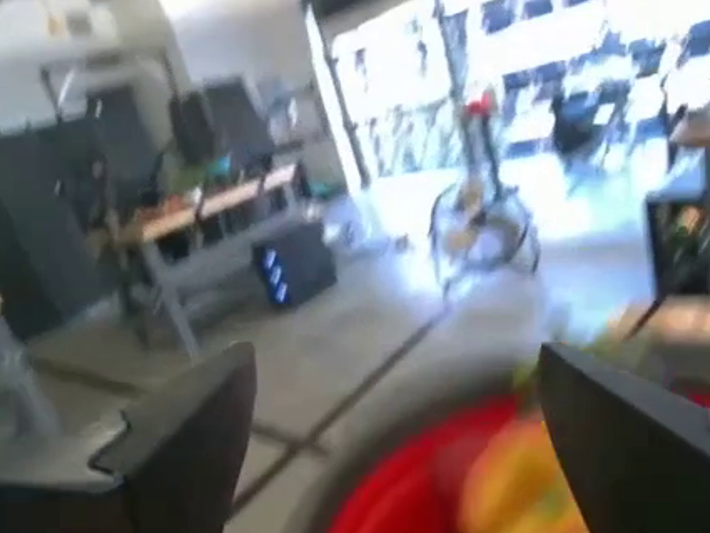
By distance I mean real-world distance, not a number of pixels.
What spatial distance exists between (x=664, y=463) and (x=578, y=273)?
293.4cm

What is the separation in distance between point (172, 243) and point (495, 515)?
3.556 m

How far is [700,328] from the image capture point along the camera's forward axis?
0.596 metres

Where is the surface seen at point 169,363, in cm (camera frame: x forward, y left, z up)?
(340.2, 116.9, -61.2)

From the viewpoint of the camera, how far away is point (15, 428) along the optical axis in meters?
2.825

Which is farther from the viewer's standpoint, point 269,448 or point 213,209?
point 213,209

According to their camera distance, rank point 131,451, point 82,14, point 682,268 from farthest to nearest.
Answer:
point 82,14
point 682,268
point 131,451

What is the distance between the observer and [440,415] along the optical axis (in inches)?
9.69

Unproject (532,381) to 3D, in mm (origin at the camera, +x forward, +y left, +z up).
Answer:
(248, -82, -53)

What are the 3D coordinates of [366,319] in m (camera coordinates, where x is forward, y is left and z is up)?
(3.077, -0.066, -0.305)

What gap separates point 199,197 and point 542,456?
354.7 cm

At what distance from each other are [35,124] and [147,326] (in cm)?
180.3

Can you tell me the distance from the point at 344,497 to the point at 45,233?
4.742m

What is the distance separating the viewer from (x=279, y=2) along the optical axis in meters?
4.930

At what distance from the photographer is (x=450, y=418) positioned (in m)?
0.247

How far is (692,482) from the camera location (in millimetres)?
65

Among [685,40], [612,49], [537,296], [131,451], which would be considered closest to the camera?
[131,451]

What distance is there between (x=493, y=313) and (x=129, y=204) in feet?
8.079

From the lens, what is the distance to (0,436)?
276.1cm

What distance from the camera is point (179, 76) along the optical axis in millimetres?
4525

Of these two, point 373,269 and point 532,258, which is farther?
point 373,269

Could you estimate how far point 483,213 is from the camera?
10.565 feet

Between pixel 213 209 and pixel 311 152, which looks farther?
pixel 311 152
